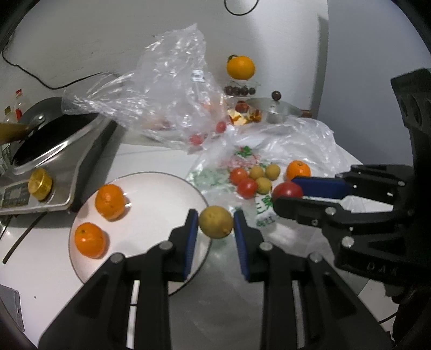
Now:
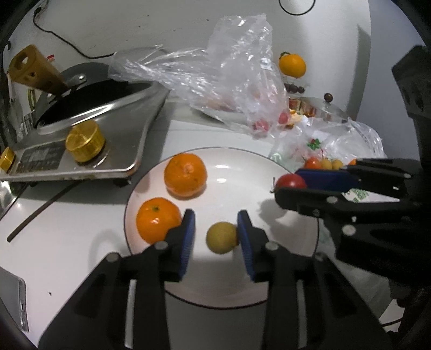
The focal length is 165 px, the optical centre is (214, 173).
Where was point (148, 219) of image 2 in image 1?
[79, 239]
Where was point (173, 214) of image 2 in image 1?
[96, 234]
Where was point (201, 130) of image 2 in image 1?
[142, 152]
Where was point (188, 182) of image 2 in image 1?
[108, 208]
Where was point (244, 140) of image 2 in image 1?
[178, 157]
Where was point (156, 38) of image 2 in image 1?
[107, 63]
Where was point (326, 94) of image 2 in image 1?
[273, 93]
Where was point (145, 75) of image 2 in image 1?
[89, 109]
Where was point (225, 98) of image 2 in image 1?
[159, 119]
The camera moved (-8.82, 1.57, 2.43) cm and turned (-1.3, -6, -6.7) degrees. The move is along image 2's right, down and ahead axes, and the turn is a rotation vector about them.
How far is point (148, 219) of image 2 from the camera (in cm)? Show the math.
In image 1: (79, 239)
Lens distortion: too large to triangulate
Estimated depth: about 11.2 cm
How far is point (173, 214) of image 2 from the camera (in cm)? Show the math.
In image 1: (96, 234)
Lens distortion: too large to triangulate
Estimated depth: about 12.3 cm
